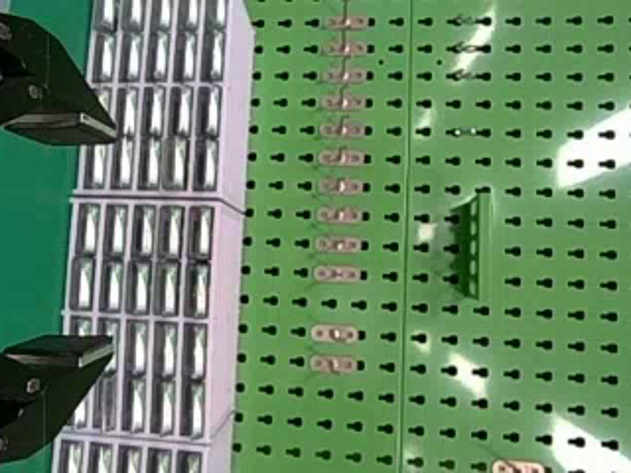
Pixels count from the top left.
Out of pixel x=206, y=310 and pixel x=367, y=42, which one is the farther away? In terms of distance to the camera, between pixel x=206, y=310 and pixel x=367, y=42 the larger belongs to pixel x=367, y=42.
How far away does pixel x=491, y=444 sit from the point where this was shot (millimetres)? The z-distance from the camera to pixel x=491, y=444 is 685 mm.
i need the depth for pixel x=440, y=237
[millimetres] The depth at pixel x=440, y=237 is 720 mm.
Checking: how far is pixel x=468, y=152 from pixel x=334, y=66 (millimetres)? Pixel x=468, y=152 and pixel x=334, y=66 are 277 mm apart.
What is the distance between pixel x=440, y=237 and pixel x=448, y=202, measured point to point (millimetres)? The distance separating pixel x=440, y=237 and pixel x=448, y=202 is roughly 62 mm.
From where this photo was taken, how far away is pixel x=468, y=152 (millimetres)? Measured from the camera, pixel x=468, y=152 is 730 mm away.
